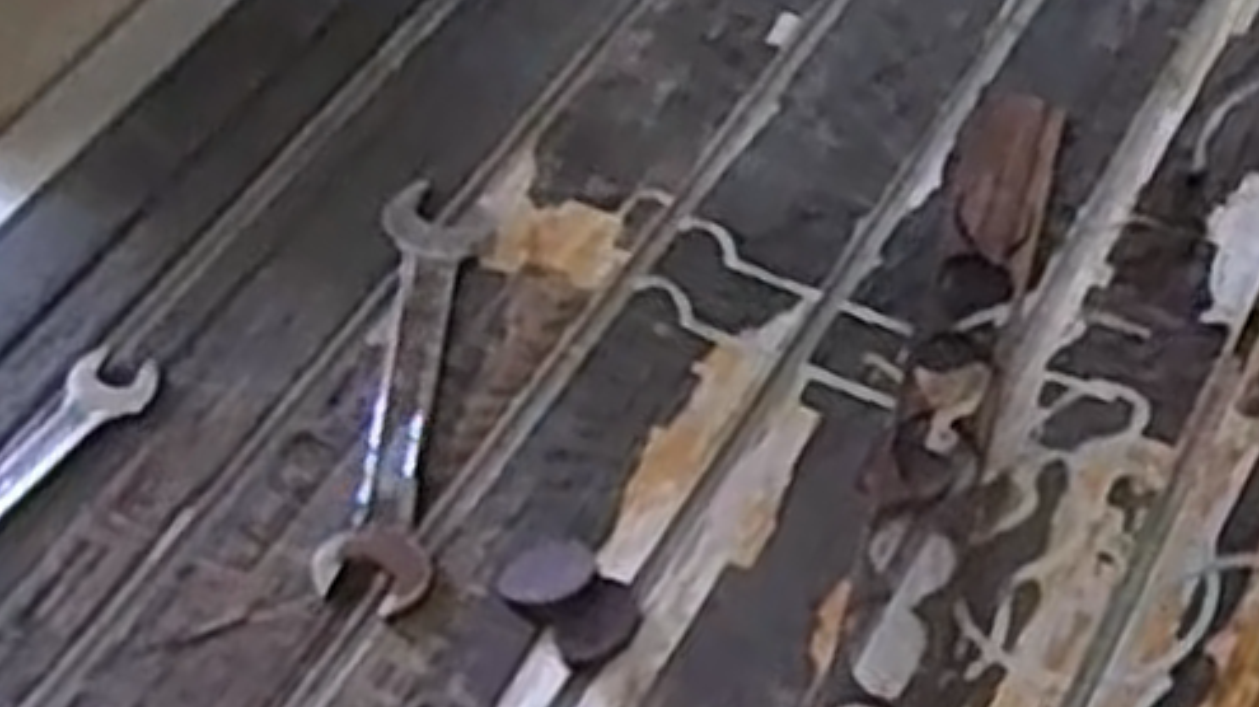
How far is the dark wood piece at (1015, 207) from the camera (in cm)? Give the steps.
Endpoints: (1054, 105), (1012, 296)
Real span ≈ 10.4 cm
Span in the image = √((1054 − 1012)² + (296 − 105)²) = 196 px
Focal length ≈ 1930 px
Distance from the camera = focal length × real span ÷ span in the image = 1930 × 10.4 ÷ 196 = 102.4 cm
